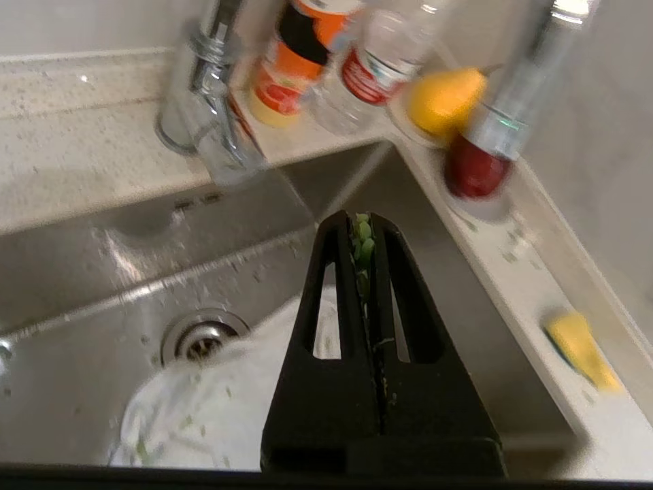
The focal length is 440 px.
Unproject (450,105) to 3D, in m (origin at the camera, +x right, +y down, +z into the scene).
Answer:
(0.143, -0.161, 0.510)

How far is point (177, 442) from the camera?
0.45m

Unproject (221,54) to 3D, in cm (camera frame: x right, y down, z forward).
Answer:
(-7.5, -13.6, 31.3)

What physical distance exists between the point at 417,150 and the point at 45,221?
1.297 feet

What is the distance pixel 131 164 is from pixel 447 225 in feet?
1.12

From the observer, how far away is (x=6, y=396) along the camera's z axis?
16.40 inches

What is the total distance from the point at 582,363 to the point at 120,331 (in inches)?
20.34

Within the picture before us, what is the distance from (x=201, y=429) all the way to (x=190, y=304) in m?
0.15

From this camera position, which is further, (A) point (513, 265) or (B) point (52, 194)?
(A) point (513, 265)

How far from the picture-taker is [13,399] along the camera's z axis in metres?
0.42

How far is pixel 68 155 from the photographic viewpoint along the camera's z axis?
14.05 inches

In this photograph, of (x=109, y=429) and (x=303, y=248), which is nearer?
(x=109, y=429)

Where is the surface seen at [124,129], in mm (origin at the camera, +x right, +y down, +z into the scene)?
(-180, -103, 388)

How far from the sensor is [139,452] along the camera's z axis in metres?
0.44

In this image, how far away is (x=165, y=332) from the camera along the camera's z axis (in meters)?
0.51

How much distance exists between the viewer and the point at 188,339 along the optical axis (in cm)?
51.6

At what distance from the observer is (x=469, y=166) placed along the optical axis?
19.58 inches

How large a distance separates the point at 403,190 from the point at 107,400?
0.41m

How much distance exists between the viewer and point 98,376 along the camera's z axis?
459 mm

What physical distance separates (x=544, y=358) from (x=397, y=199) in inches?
9.63

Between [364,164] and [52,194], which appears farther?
[364,164]
